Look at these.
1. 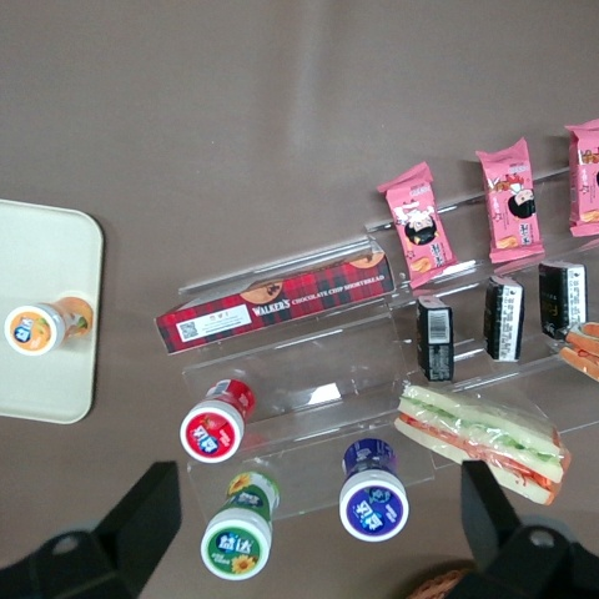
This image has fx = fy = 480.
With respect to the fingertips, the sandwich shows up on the right side of the frame.
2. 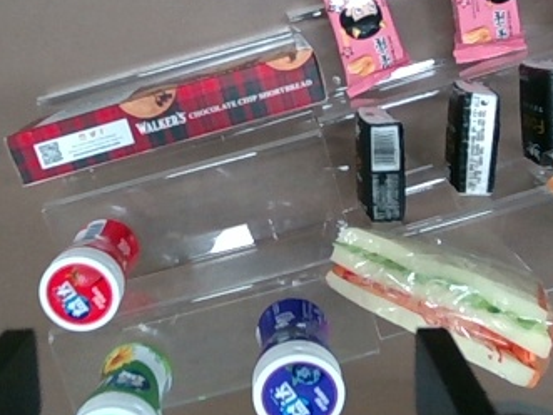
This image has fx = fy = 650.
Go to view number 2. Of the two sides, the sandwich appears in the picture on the right.
